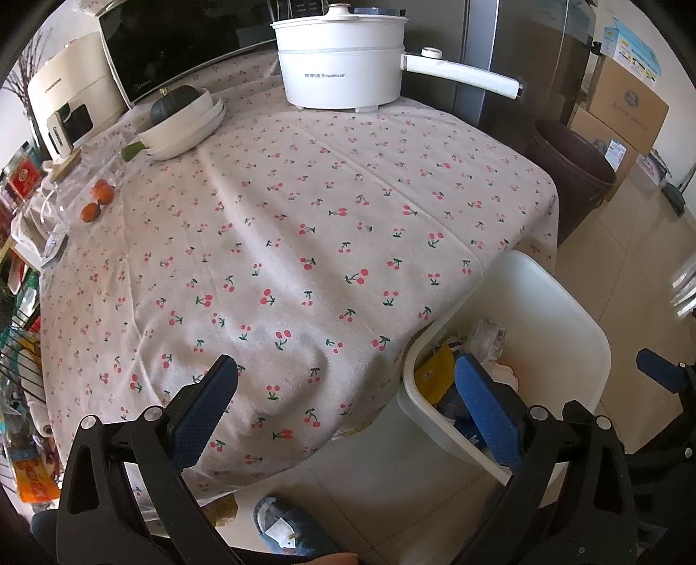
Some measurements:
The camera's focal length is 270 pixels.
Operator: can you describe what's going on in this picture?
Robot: a table covered with a printed cloth takes up most of the view, with a white long-handled pot, some bowls and a couple of small orange items near the back and left. a bin with some trash in it sits on the tiled floor to the right, near a darker bin and some cardboard boxes. black gripper arms with blue pads reach in from the bottom.
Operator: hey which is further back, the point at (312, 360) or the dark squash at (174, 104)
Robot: The dark squash at (174, 104)
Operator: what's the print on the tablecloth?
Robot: little red cherries with green stems and leaves
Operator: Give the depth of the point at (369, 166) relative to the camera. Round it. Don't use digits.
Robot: Twenty-nine centimetres
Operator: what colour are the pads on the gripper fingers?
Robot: blue
